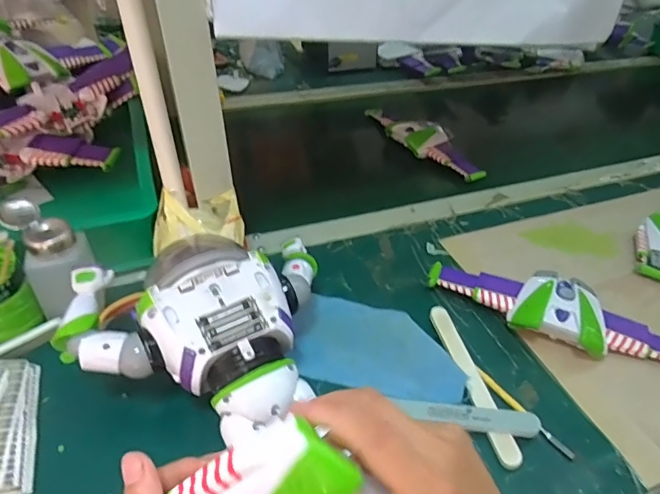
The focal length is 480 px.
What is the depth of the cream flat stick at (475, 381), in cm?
47.0
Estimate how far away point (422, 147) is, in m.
0.842
